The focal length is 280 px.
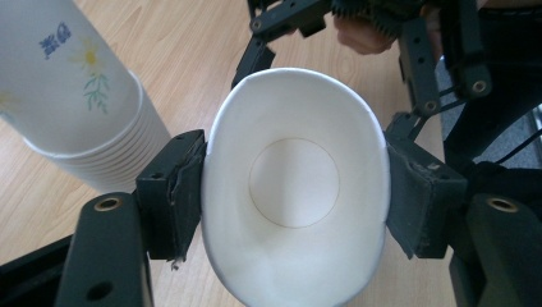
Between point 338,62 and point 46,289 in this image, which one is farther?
point 338,62

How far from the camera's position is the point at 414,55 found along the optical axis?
0.473 feet

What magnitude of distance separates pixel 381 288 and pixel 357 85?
20.6 centimetres

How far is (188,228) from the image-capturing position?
0.270 feet

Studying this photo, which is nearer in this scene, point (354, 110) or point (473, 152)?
point (354, 110)

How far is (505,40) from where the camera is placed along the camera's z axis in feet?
0.941

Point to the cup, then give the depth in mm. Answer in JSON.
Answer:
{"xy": [294, 186], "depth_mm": 133}

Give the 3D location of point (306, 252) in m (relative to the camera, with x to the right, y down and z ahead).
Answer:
(0.014, 0.038, 0.107)

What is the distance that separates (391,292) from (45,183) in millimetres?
312

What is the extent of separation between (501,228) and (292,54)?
0.997ft

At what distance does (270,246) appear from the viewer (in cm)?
11.2

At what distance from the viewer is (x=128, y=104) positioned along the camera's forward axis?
6.33 inches

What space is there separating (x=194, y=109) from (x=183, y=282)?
0.166 metres

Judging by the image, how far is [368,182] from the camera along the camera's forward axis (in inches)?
3.96

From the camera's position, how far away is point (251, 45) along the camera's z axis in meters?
0.169

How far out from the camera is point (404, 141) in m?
0.094

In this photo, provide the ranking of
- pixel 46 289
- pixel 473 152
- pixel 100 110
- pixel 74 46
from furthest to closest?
pixel 473 152 → pixel 100 110 → pixel 74 46 → pixel 46 289

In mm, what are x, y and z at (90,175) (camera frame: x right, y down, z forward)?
(-116, 14, 176)
